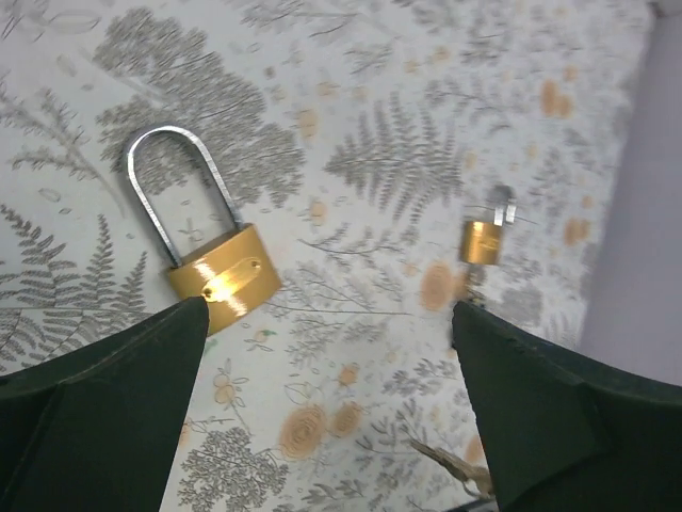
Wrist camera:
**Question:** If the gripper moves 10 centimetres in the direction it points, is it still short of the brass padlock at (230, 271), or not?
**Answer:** no

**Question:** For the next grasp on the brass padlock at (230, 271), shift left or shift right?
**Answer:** left

